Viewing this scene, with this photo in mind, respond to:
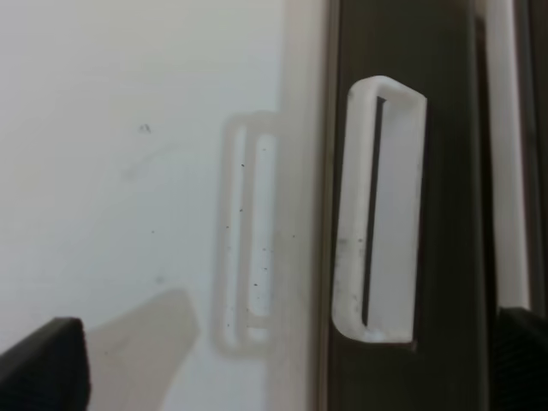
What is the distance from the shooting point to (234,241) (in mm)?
228

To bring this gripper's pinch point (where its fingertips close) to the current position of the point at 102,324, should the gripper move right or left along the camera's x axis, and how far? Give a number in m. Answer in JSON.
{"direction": "left", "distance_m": 0.068}

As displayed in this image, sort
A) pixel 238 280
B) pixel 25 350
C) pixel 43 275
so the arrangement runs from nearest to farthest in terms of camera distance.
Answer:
1. pixel 25 350
2. pixel 43 275
3. pixel 238 280

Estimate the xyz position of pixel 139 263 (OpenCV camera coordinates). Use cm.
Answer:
(-5.2, 2.1, 20.3)

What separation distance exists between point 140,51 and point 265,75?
0.201 ft

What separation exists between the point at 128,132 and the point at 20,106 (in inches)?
1.52

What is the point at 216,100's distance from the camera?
230mm

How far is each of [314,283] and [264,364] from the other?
0.05 meters

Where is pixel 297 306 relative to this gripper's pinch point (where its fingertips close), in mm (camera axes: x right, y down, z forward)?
(7, 16, 127)

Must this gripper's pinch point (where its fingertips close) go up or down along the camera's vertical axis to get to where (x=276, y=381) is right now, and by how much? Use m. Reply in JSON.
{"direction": "down", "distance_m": 0.048}

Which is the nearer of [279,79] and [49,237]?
[49,237]

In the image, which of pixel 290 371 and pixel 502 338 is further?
pixel 290 371

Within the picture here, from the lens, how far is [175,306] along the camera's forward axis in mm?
210

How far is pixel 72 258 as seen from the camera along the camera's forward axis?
0.624 feet

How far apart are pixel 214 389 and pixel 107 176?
97 millimetres

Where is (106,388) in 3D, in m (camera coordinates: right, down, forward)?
(-0.061, 0.066, 0.191)

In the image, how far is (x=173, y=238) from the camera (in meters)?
0.21

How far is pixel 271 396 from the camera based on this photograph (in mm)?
233

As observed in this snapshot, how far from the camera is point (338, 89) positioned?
0.878 ft

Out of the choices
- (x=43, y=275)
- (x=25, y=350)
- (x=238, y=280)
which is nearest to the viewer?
(x=25, y=350)

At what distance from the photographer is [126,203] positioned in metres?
0.20

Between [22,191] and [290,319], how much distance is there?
0.419 feet

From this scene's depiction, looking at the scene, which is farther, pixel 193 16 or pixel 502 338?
pixel 193 16

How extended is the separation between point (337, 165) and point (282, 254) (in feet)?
0.18

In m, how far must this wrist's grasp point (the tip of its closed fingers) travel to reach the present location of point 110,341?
0.10

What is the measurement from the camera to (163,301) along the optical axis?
20.7 cm

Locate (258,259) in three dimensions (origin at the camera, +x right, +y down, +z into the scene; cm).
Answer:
(-0.6, 2.3, 23.6)
